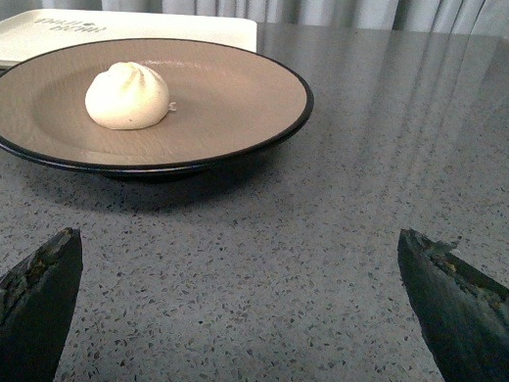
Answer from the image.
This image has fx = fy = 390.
(1) Would telling the robot to swing its gripper rightward in the camera frame send it toward it or away from it, with respect to the cream-white pleated bun?
Solution: away from it
(2) To push the cream-white pleated bun aside, should the gripper travel along the left or right part of the frame?
Solution: left
